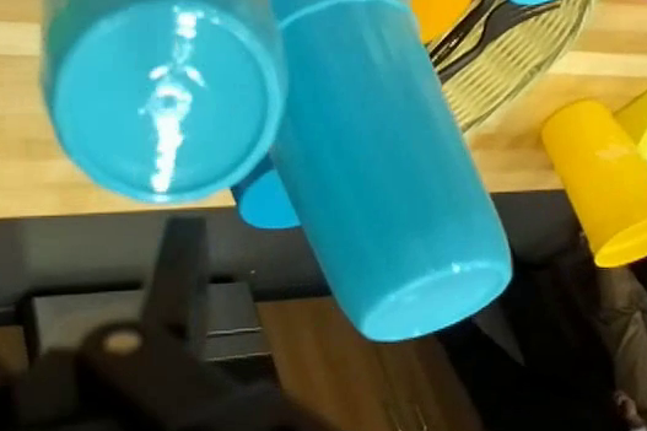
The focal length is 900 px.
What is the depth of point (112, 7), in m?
0.19
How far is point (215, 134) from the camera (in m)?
0.21
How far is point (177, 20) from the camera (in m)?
0.19
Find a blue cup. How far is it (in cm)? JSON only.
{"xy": [395, 210], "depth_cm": 27.6}
